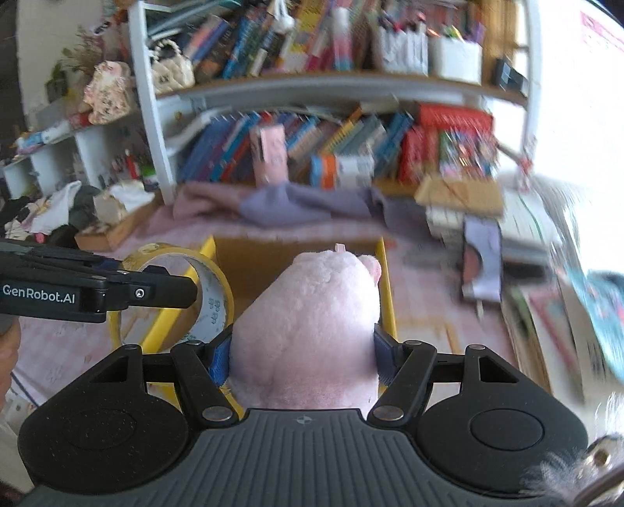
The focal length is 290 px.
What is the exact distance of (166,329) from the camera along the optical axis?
0.926ft

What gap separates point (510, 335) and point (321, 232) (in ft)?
1.374

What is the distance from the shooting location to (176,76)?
568 mm

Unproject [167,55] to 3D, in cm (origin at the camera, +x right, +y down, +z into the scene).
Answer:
(-34.3, -52.2, 55.1)

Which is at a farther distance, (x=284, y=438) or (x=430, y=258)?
(x=430, y=258)

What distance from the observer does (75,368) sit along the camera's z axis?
0.340m

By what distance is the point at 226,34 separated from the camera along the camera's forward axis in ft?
1.779

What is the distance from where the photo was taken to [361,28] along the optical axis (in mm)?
499

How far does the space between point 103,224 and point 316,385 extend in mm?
763

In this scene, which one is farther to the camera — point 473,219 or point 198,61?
point 198,61

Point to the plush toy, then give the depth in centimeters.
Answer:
(312, 320), 10.7 centimeters

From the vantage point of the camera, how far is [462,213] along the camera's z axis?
1.569ft

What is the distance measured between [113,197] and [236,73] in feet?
1.416

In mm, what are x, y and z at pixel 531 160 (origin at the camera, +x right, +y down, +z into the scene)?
(554, -238, 508)

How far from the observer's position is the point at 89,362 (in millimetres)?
353

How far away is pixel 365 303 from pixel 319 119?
64.8 centimetres

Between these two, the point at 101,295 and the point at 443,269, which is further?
the point at 443,269

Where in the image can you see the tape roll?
(211,289)

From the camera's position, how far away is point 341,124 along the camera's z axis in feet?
2.147
